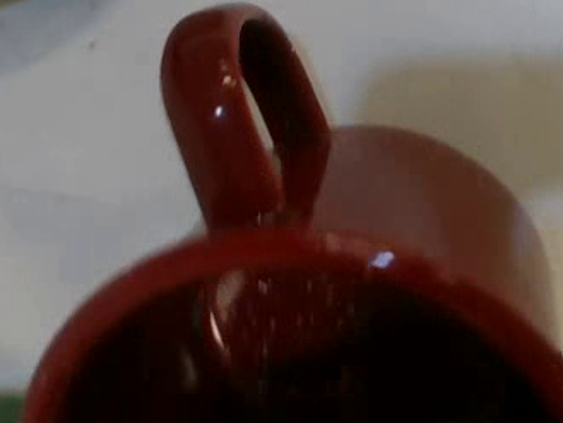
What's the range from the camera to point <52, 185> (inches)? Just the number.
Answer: 10.8
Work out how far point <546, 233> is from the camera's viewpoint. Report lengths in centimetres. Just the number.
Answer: 24.1
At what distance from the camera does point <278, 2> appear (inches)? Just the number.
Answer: 9.8
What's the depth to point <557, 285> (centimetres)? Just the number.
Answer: 24.2
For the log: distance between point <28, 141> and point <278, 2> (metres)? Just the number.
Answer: 0.075
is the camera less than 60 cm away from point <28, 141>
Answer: yes
